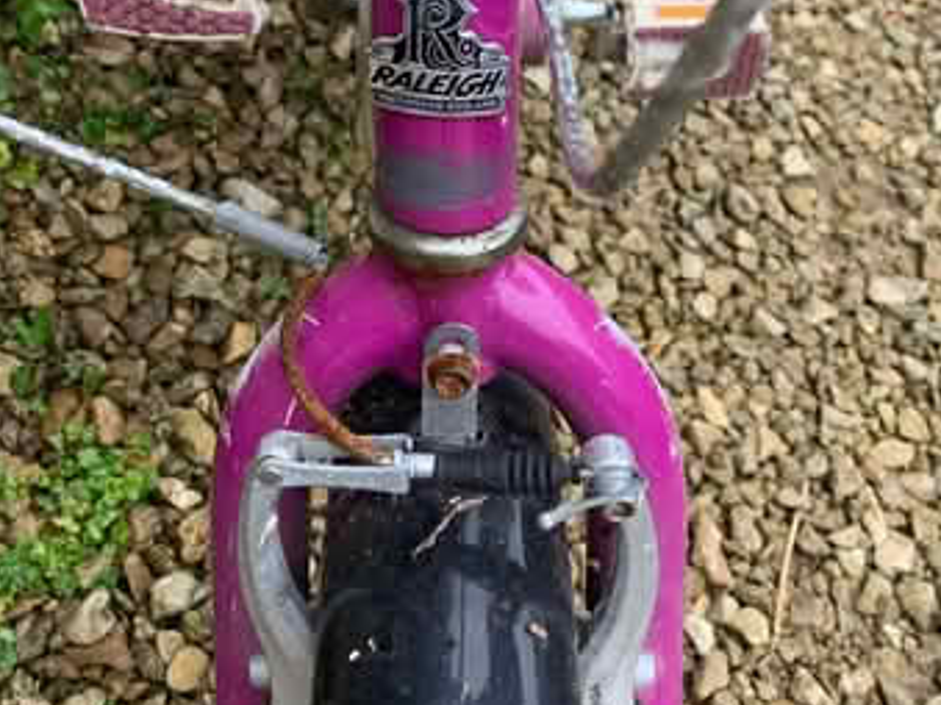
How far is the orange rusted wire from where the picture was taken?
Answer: about 719 millimeters
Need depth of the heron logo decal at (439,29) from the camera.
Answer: about 720 millimeters
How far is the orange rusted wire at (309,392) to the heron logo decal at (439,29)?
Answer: about 133 millimeters
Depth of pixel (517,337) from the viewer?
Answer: about 775 millimeters
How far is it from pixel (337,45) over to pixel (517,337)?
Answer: about 607 millimeters
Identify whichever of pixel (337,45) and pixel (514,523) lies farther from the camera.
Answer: pixel (337,45)
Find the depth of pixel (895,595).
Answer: about 1142 millimeters
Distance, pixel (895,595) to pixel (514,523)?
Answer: about 502 millimeters
